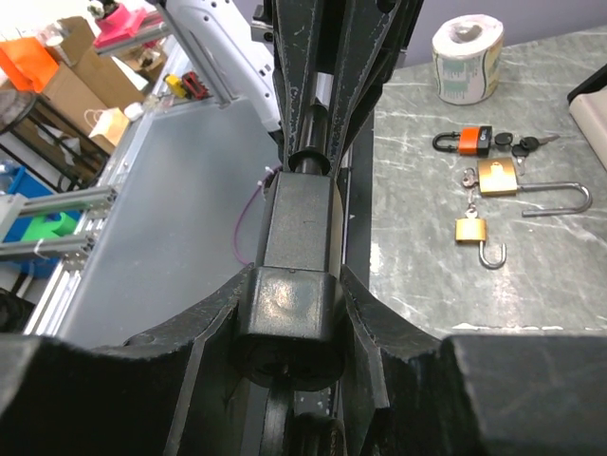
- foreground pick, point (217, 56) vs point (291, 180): point (291, 180)
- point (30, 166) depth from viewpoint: 2050 millimeters
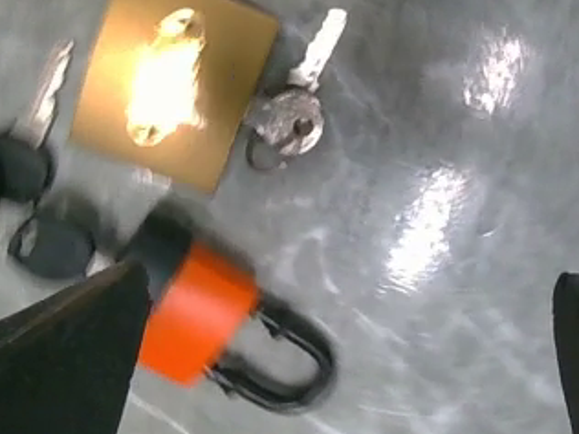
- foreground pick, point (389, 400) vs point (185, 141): point (185, 141)
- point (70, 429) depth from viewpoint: 120 millimeters
